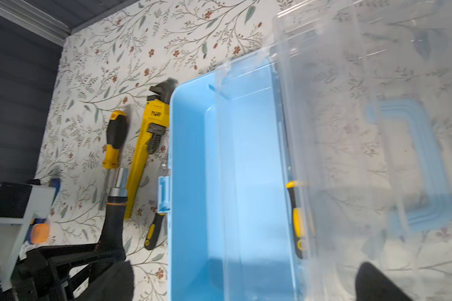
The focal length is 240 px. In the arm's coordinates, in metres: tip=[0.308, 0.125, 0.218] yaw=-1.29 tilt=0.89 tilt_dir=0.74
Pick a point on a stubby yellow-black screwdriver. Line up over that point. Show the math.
Stubby yellow-black screwdriver: at (116, 129)
Where the gripper would land: (312, 246)
Gap right in the image ~ -0.371 m
Gap up in the image ~ 0.178 m
Image right, in the arm's axes = (cos(yaw), sin(yaw)) = (cos(-1.29), sin(-1.29)) = (0.277, -0.961)
Image up, in the arm's axes = (-sin(yaw), cos(yaw)) = (0.961, 0.277)
Move = gap right * image right + gap up * image up = -0.371 * (0.277, -0.961) + 0.178 * (0.961, 0.277) = (0.068, 0.406) m
Goal = tip + move = (0.308, 0.125) + (0.068, 0.406) = (0.376, 0.531) m
Length of the move = sqrt(0.068**2 + 0.406**2) = 0.412 m
Lined up to begin with (within 0.02 m)? 0.412 >= 0.02, so no
